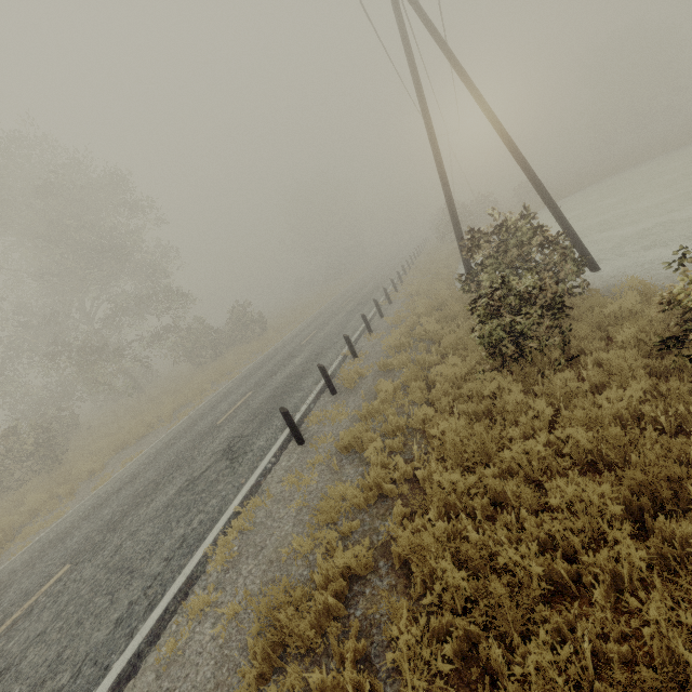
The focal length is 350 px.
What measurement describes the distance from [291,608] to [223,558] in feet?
8.22

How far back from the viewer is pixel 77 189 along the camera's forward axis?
23719mm

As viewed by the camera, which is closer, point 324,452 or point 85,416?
point 324,452

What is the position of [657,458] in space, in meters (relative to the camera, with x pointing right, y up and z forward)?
(3.72, -1.35, 4.12)

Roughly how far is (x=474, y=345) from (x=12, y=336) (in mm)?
28135

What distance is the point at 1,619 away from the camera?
6453mm

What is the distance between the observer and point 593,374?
603 centimetres

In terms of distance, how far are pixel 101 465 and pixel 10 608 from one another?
25.7 feet

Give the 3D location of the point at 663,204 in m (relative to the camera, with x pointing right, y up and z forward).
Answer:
(14.78, 6.57, 16.11)

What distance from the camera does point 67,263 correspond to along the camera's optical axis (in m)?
20.0

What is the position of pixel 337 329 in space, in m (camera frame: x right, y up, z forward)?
(-0.43, 0.88, 18.16)

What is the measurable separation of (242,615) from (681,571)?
4851mm

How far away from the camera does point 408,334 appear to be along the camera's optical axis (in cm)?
1251

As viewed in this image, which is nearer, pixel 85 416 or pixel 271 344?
pixel 271 344

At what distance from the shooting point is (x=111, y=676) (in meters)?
4.42

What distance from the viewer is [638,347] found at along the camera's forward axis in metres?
6.20

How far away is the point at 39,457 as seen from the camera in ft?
57.5

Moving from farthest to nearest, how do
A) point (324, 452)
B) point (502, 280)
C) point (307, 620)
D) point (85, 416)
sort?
point (85, 416) > point (324, 452) > point (502, 280) > point (307, 620)

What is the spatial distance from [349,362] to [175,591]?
8.17 metres

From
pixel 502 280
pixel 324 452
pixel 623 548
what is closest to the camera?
pixel 623 548

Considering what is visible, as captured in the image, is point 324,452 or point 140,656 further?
point 324,452

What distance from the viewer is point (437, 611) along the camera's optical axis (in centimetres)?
364
